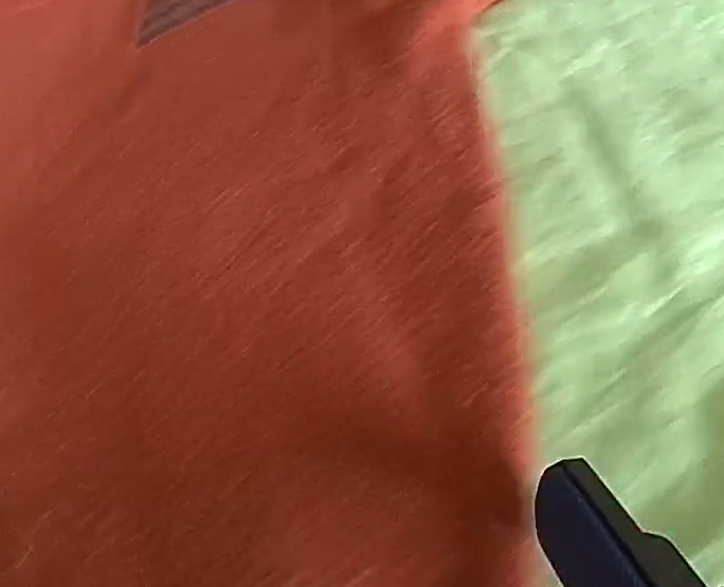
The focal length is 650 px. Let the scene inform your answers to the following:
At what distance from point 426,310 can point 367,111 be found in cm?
6.9

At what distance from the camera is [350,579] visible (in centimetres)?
12.2

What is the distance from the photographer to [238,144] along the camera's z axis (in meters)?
0.202

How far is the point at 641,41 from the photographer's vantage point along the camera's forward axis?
0.180 meters

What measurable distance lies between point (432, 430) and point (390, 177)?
7.1cm

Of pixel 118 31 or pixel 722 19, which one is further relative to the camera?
pixel 118 31

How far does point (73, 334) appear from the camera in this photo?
187mm

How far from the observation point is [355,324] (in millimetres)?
154

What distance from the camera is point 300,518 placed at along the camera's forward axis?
13.2 centimetres

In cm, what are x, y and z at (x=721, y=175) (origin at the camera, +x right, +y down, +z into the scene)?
(9.4, -2.9, 14.8)

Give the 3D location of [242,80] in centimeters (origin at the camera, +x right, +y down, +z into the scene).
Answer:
(-4.1, -7.6, 22.1)

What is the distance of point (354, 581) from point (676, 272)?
0.098m

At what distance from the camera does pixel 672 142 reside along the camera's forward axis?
158mm

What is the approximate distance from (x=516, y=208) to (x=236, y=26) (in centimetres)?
14.8

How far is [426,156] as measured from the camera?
171mm

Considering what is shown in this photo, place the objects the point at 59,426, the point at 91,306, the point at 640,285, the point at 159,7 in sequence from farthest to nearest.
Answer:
the point at 159,7, the point at 91,306, the point at 59,426, the point at 640,285

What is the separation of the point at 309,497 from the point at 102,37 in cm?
26.2

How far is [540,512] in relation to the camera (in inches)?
4.30

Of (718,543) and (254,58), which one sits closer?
(718,543)

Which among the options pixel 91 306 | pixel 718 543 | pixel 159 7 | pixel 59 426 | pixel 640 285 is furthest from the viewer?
pixel 159 7

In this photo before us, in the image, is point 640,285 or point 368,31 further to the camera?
point 368,31

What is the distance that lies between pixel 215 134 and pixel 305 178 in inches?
1.85

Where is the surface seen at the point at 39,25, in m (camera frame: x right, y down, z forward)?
(-0.181, -0.155, 0.317)
